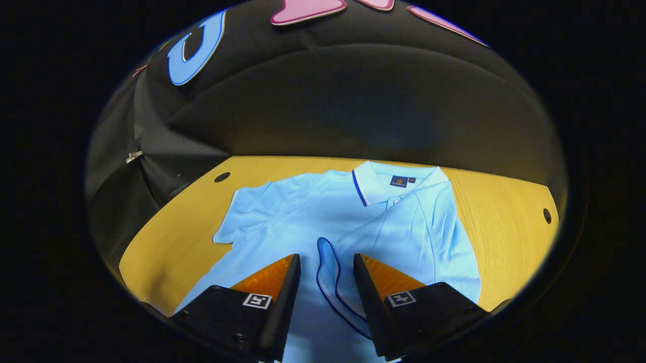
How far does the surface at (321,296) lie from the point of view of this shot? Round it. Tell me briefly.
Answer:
Approximately 12cm.
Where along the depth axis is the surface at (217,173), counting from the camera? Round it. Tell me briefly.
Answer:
The surface at (217,173) sits about 42cm away.
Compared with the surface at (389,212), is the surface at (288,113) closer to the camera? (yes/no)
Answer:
No
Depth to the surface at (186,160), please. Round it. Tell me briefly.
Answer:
Roughly 49cm from the viewpoint.
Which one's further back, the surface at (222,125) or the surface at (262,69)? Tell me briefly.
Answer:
The surface at (222,125), it's more distant.
